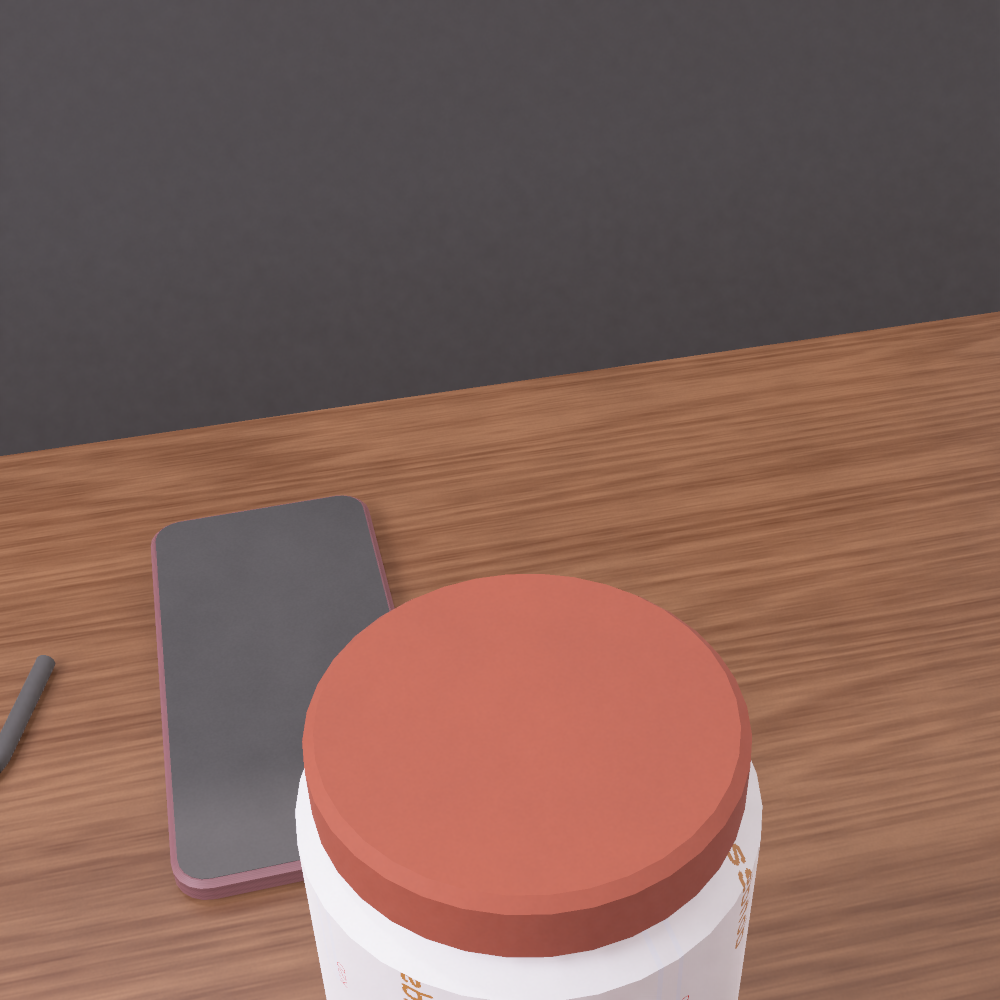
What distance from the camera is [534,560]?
1.599 ft

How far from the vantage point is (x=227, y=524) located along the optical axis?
494mm

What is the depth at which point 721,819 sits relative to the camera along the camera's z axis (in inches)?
8.63

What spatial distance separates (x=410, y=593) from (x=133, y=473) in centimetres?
13.0

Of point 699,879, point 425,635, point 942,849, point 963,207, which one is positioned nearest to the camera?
point 699,879

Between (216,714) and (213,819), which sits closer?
(213,819)

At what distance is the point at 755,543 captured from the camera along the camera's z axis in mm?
491

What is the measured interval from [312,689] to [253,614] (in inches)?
1.62

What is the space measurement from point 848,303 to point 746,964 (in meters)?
0.59

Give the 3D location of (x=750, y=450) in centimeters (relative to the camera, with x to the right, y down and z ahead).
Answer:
(9.5, -1.9, 53.4)

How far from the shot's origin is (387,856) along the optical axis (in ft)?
0.70

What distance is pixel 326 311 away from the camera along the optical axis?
80.1 cm

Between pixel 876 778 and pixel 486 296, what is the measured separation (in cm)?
47.0

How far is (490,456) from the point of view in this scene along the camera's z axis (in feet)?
1.75

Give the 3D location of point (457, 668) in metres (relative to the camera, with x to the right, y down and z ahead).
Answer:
(-0.007, 0.029, 0.244)

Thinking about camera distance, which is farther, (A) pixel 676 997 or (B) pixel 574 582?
(B) pixel 574 582

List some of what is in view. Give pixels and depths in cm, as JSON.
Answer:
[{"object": "phone", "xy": [251, 675], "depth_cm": 43.6}]

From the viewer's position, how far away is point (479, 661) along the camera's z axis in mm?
246
